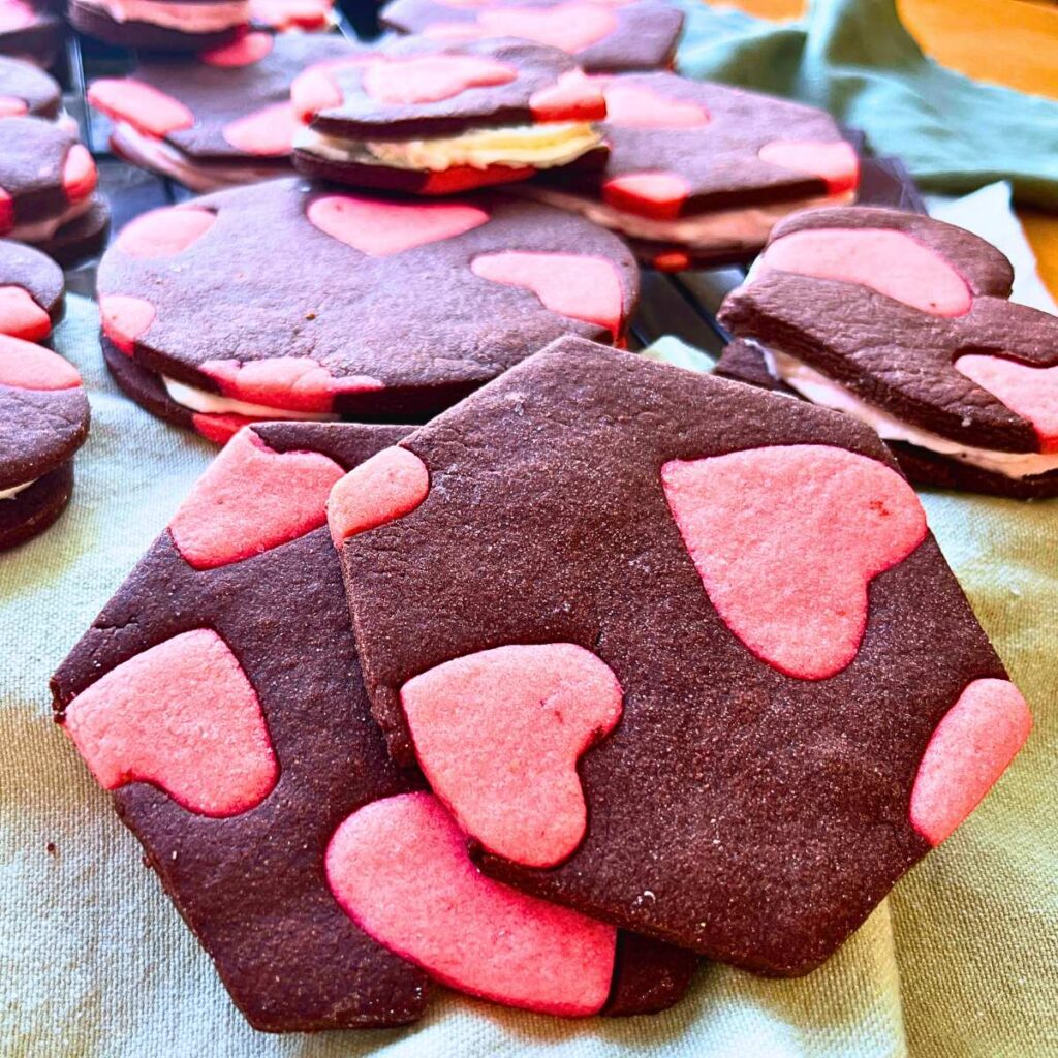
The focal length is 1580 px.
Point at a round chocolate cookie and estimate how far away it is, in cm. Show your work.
Pixel: (352, 299)
Edges: (102, 311), (635, 281)
Apparent size = sqrt((635 - 102)^2 + (311 - 281)^2) = 534 px
Physical size ≈ 7.3 cm
Depth = focal length * physical size / apparent size = 1580 * 7.3 / 534 = 21.6 cm
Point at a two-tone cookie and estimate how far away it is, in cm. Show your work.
Pixel: (674, 650)
Edges: (378, 459), (950, 830)
Apparent size = sqrt((950 - 378)^2 + (830 - 459)^2) = 682 px
Physical size ≈ 7.4 cm
Depth = focal length * physical size / apparent size = 1580 * 7.4 / 682 = 17.1 cm
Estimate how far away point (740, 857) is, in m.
0.159
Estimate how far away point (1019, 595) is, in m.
0.202
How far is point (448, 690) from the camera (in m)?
0.163
